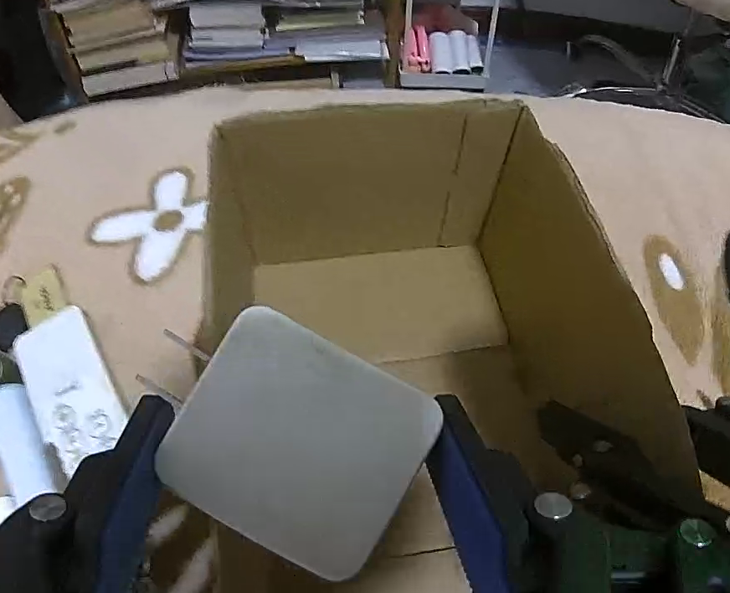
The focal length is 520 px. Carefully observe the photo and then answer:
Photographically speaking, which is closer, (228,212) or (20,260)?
(228,212)

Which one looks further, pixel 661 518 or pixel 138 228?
pixel 138 228

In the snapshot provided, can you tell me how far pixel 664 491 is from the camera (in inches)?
5.10

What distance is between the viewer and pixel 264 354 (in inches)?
4.22

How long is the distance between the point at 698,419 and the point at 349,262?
8.08 inches

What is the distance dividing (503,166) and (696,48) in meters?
0.977

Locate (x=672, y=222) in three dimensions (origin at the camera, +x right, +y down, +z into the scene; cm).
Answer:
(24.1, -5.3, 34.8)

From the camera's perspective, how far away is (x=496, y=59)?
1199 mm

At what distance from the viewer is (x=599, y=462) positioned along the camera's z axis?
0.155 m

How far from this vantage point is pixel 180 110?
399mm

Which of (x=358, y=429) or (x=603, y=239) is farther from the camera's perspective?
(x=603, y=239)

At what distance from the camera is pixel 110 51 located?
0.862 m

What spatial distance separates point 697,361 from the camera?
28.5 cm

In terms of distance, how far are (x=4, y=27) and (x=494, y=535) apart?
1214 mm

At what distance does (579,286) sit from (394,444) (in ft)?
0.427

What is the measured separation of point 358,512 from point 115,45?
105.0 centimetres

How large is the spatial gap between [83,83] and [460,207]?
97.4cm

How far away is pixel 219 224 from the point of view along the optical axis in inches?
7.65

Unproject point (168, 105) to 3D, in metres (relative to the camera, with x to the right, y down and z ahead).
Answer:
(-0.168, -0.166, 0.405)

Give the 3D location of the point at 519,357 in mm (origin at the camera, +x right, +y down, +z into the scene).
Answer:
(82, 32, 265)

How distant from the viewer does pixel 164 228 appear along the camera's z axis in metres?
0.318

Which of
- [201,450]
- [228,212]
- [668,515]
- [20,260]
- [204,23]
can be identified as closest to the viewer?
[201,450]

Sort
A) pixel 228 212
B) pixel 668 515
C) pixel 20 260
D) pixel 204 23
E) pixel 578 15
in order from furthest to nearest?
pixel 578 15, pixel 204 23, pixel 20 260, pixel 228 212, pixel 668 515
